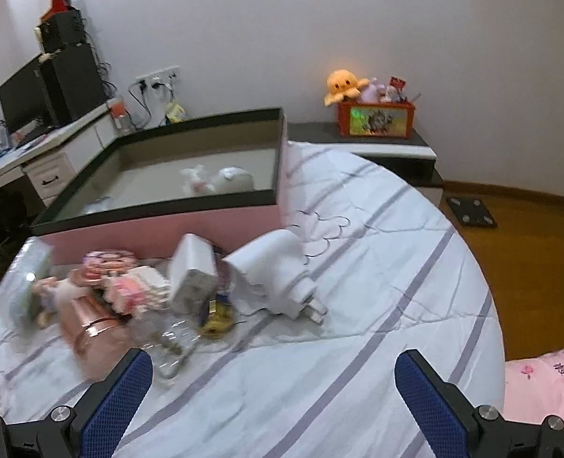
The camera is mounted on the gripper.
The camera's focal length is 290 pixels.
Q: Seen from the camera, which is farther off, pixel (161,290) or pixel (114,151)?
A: pixel (114,151)
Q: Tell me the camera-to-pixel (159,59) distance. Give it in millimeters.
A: about 1171 millimeters
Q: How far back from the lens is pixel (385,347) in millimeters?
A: about 166 millimeters
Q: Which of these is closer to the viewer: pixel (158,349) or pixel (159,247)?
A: pixel (158,349)
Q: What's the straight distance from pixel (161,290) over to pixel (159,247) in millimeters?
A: about 64 millimeters
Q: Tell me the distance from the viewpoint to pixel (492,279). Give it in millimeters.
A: about 1020 millimeters
